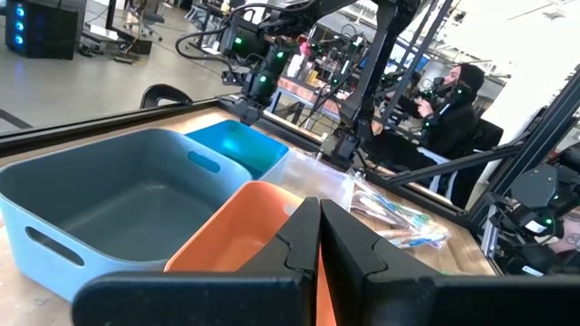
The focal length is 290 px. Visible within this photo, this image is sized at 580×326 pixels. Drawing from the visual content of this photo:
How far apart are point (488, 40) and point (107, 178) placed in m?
4.930

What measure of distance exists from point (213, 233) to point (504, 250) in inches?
30.24

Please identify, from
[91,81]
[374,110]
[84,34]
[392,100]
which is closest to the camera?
[374,110]

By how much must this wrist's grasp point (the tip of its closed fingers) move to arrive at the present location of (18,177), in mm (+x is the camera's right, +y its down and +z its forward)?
(-221, -9, 115)

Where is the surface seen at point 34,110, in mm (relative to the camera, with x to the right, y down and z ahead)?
(-1814, -386, 2051)

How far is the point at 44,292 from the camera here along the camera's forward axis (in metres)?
0.227

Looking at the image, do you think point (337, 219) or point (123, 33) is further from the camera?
point (123, 33)

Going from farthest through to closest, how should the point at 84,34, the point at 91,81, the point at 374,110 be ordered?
the point at 84,34, the point at 91,81, the point at 374,110

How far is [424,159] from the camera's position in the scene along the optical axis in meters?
2.004

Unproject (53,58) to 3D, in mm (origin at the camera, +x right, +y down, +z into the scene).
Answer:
(-2442, -1101, 2982)

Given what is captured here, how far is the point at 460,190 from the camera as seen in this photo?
196.6cm

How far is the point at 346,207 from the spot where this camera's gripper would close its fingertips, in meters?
0.347

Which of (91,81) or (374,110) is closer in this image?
(374,110)

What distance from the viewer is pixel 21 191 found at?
229mm

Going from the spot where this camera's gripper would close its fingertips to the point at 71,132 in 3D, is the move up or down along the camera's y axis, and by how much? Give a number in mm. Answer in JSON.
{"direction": "up", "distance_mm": 65}

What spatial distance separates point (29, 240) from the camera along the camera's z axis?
19.9cm

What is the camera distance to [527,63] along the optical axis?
3921 mm

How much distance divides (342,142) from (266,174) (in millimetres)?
392

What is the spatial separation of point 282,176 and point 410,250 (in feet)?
0.875

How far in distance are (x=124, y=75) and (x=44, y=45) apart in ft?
2.410

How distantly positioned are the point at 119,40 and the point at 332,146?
4035mm

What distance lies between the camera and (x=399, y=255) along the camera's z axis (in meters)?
0.064

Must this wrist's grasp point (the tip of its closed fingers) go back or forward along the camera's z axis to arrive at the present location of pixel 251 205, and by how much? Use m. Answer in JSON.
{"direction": "forward", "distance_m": 0.239}

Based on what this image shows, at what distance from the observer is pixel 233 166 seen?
0.365 meters

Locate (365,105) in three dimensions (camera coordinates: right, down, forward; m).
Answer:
(0.177, -0.144, 0.703)

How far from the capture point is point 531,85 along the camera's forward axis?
399.1 centimetres

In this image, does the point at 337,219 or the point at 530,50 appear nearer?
the point at 337,219
